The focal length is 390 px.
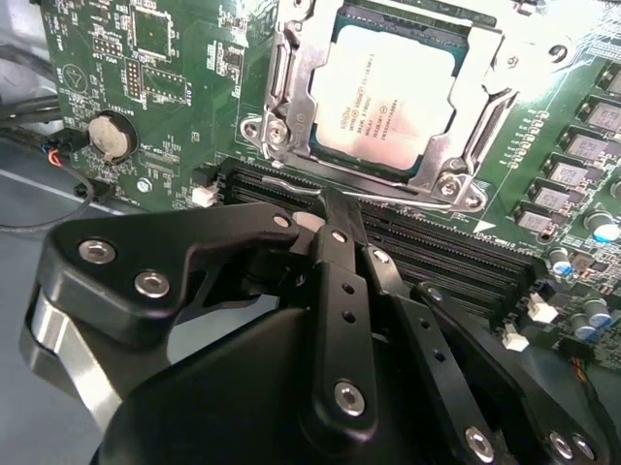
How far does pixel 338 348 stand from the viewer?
72 millimetres

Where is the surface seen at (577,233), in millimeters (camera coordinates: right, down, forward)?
(106, 1, 149)

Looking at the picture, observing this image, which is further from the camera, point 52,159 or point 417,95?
point 52,159

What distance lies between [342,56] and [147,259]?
0.094 metres

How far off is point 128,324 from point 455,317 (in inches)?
3.38

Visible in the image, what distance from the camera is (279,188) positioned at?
0.556 feet

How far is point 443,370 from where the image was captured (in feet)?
0.262

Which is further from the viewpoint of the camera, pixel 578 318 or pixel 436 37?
pixel 578 318

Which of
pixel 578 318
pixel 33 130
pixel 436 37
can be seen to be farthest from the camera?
pixel 33 130

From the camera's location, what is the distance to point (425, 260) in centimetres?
17.3

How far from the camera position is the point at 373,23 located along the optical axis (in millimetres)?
122

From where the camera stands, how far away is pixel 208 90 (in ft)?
0.515

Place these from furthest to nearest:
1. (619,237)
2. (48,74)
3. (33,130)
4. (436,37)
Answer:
(33,130), (48,74), (619,237), (436,37)

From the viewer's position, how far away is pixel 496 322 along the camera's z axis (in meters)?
0.171

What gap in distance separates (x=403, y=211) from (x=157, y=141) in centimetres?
11.7

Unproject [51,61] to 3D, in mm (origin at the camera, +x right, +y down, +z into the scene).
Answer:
(-115, -75, 169)

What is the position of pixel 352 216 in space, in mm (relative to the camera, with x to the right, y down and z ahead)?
(16, -5, 142)

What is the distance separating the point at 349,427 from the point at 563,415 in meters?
0.060

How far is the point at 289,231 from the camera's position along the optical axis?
0.111 m

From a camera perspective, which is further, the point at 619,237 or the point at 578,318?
the point at 578,318

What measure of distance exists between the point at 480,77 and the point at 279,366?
10.9 centimetres

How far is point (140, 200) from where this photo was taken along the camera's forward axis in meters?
0.202

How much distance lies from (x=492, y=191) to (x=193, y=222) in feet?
0.377
